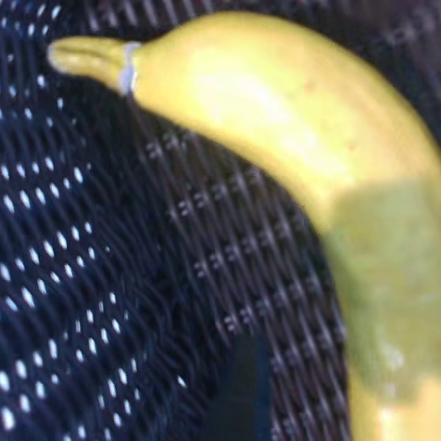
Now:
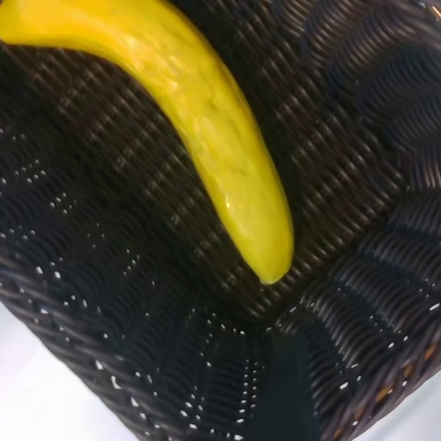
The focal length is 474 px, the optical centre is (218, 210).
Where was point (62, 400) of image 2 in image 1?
out of view
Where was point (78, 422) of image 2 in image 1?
out of view
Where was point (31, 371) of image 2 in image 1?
out of view
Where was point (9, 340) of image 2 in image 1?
out of view
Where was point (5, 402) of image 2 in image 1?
out of view
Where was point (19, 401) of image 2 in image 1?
out of view
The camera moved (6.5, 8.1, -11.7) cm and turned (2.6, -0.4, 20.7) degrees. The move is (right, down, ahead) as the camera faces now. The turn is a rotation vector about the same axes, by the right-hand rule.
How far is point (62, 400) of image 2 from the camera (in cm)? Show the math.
In image 1: out of view, so can't triangulate
Depth by eye: about 32.6 cm
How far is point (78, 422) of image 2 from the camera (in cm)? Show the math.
In image 1: out of view, so can't triangulate
Depth by eye: about 32.6 cm
